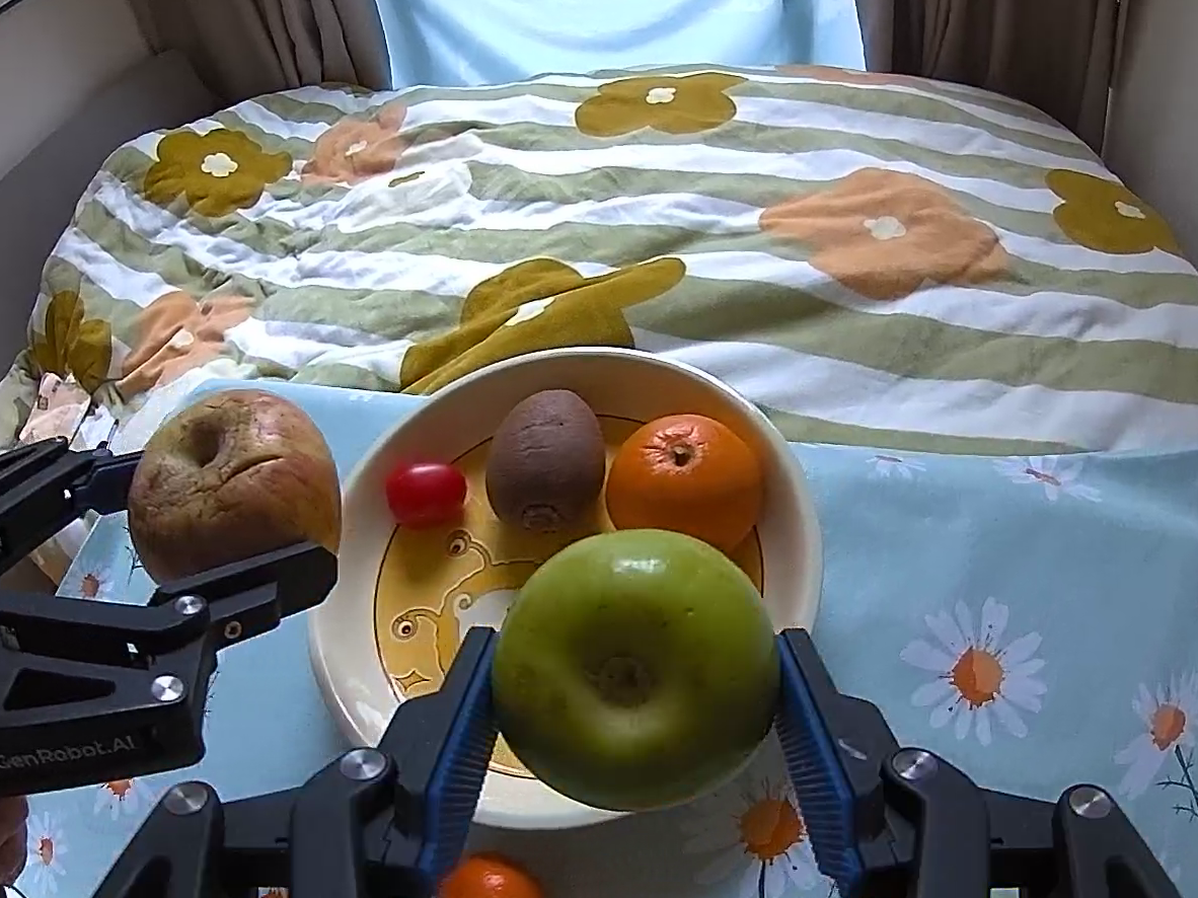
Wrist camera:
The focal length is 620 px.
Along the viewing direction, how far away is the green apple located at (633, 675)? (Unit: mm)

93

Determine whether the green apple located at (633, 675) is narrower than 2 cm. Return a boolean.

False

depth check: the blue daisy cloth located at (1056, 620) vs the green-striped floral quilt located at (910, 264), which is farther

green-striped floral quilt

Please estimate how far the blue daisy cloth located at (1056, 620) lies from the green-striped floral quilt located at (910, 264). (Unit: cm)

48.8

